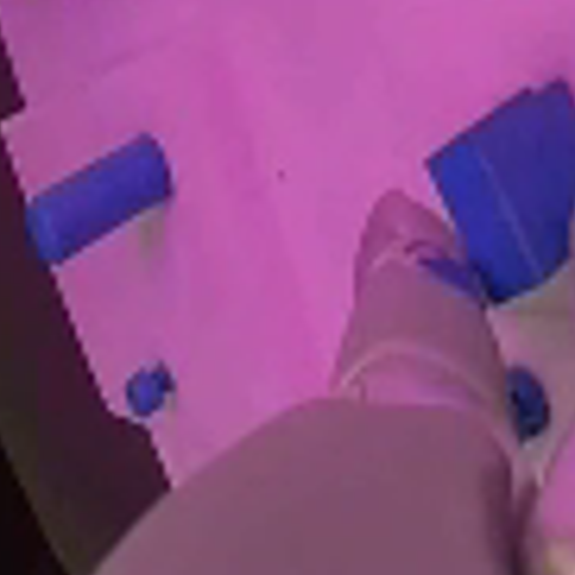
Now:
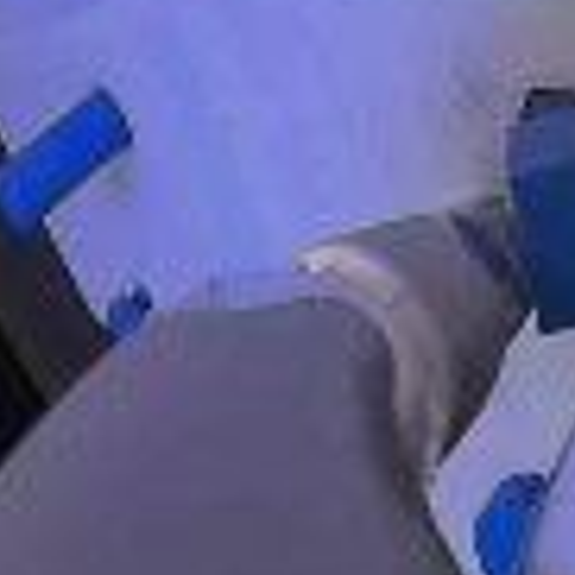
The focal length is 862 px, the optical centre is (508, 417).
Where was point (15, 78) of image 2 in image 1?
[52, 137]
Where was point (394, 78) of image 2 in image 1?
[468, 86]
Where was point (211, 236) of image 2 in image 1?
[247, 297]
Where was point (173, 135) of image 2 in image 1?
[217, 183]
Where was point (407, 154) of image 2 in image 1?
hidden
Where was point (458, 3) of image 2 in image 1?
out of view
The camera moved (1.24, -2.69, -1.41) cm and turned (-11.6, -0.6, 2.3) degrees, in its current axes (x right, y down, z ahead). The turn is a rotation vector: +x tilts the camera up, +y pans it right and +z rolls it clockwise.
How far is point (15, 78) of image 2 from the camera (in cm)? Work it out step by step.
Match in image 1: (52, 137)
Lens distortion: too large to triangulate
Estimated depth ≈ 25.8 cm
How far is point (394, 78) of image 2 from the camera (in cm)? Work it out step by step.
Match in image 1: (468, 86)
Lens distortion: too large to triangulate
Estimated depth ≈ 15.1 cm
